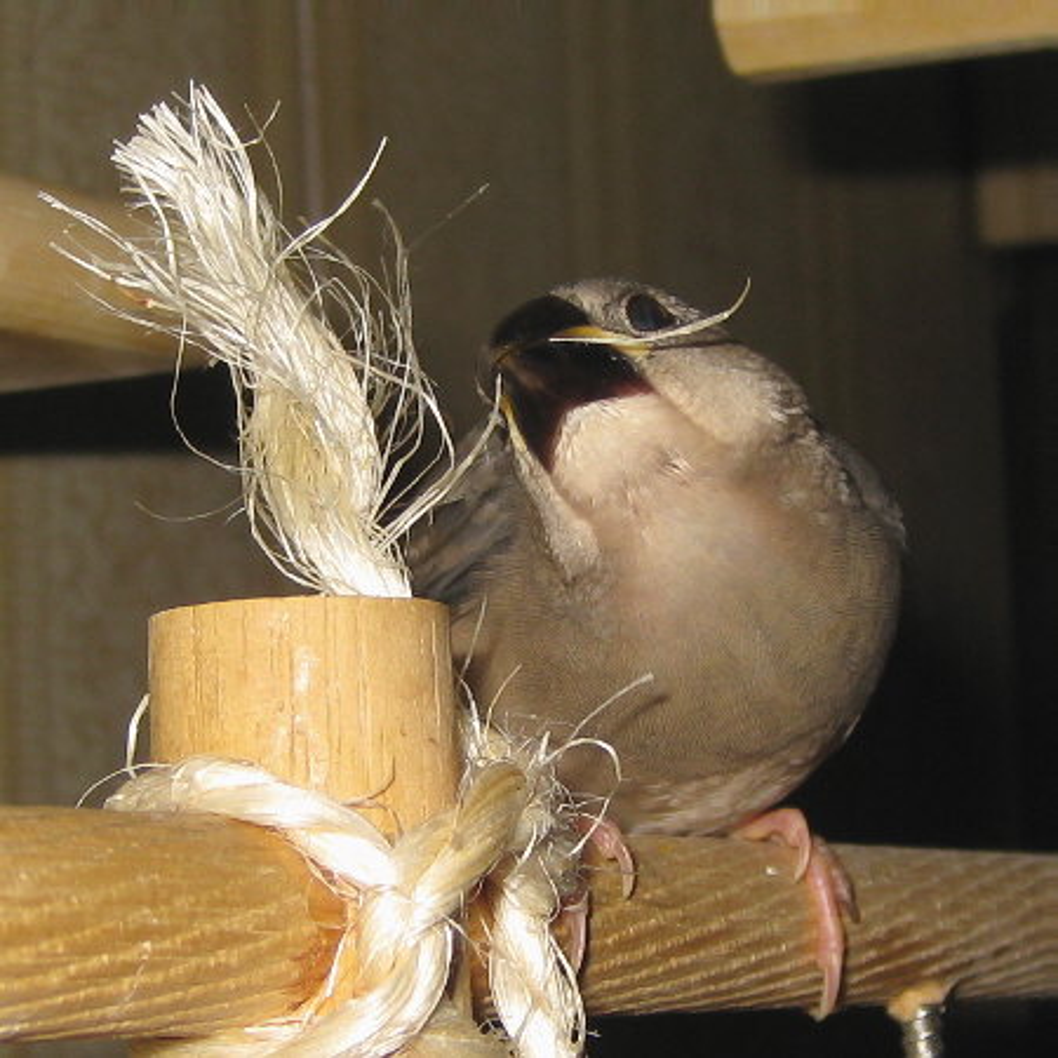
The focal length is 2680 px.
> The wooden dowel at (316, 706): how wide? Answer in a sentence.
The wooden dowel at (316, 706) has a width of 1.9 cm.
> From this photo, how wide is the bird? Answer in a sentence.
In reality, the bird is 3.7 cm wide.
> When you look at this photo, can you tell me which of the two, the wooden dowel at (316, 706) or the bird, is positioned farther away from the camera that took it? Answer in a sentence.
Of the wooden dowel at (316, 706) and the bird, the one sitting further away is the bird.
